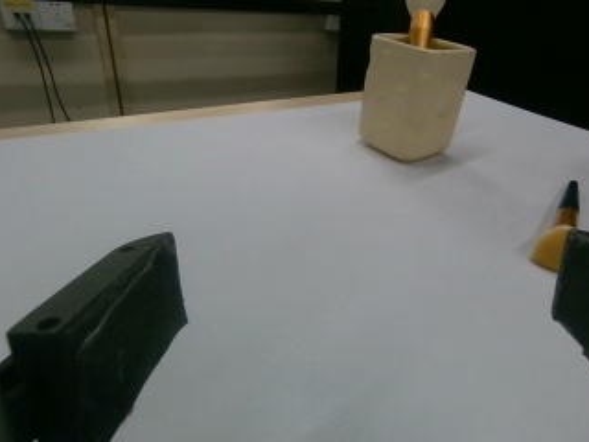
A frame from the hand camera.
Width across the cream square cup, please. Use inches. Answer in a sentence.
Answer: Side to side, the width of the cream square cup is about 3.8 inches.
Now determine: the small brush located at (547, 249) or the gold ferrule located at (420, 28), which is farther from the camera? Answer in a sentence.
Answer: In this photo, of the small brush located at (547, 249) and the gold ferrule located at (420, 28), the more distant one is the gold ferrule.
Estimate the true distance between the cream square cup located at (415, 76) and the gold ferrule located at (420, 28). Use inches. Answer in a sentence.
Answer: The 3D distance between the cream square cup located at (415, 76) and the gold ferrule located at (420, 28) comes to 2.1 inches.
